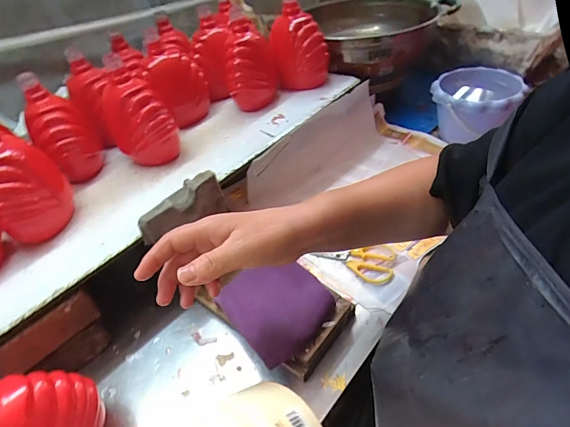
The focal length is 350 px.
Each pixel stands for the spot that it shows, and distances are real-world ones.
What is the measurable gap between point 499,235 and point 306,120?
442 mm

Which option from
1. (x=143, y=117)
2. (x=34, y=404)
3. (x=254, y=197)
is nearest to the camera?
(x=34, y=404)

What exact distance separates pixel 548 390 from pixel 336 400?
271 millimetres

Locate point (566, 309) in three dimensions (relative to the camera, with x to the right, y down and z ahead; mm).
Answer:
(152, 52, 191)

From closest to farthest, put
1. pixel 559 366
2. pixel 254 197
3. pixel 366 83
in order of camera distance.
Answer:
pixel 559 366 < pixel 254 197 < pixel 366 83

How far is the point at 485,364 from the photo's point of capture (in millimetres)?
220

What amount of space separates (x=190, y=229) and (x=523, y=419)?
260mm

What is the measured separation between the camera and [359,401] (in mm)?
421

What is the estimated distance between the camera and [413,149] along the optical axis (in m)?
0.751

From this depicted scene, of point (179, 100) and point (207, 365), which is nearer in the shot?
point (207, 365)

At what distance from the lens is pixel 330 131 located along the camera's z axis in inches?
27.40

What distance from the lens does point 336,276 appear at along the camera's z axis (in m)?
0.529

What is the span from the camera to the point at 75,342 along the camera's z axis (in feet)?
1.518

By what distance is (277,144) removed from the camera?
0.604 m

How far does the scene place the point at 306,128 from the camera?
645 mm

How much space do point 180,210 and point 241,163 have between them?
135 mm

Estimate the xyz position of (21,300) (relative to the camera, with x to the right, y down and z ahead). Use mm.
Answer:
(-327, 108, 438)

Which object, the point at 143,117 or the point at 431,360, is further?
the point at 143,117

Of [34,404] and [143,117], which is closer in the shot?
[34,404]

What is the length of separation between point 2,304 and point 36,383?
0.137 metres

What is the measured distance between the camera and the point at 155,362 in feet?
1.545

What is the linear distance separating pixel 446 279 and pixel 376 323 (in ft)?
0.695

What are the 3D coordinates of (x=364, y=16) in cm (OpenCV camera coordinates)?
(22.1, -55.3, 99.0)
